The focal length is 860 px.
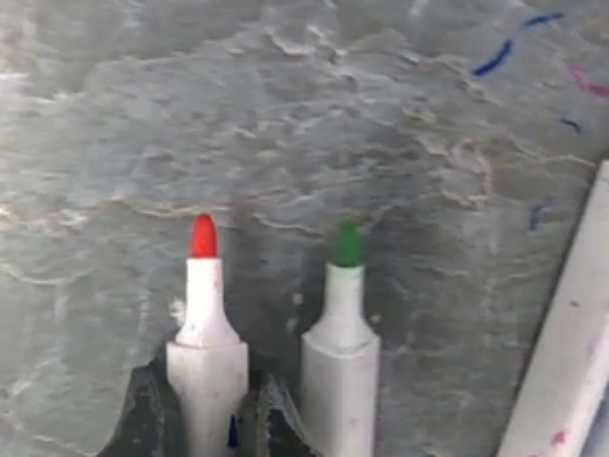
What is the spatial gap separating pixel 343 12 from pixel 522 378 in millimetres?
69

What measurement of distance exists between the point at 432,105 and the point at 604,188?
1.16 inches

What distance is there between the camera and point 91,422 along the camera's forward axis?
153mm

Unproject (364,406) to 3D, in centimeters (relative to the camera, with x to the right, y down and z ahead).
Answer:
(1.0, 3.0, 14.4)

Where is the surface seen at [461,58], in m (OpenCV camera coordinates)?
(0.024, -0.026, 0.136)

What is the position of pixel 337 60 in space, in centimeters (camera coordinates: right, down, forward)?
(0.5, -2.6, 13.6)

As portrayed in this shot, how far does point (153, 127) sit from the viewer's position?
139 mm

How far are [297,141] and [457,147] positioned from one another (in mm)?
25

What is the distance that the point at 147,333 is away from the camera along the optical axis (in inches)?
5.82

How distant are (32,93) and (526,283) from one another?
8.7 centimetres

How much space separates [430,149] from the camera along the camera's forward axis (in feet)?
0.459

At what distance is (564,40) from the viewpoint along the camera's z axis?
0.136 meters

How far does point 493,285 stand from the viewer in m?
0.146

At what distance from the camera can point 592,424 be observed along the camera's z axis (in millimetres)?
144

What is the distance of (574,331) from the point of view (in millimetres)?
141

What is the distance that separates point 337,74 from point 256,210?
0.025m

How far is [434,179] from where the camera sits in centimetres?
14.1
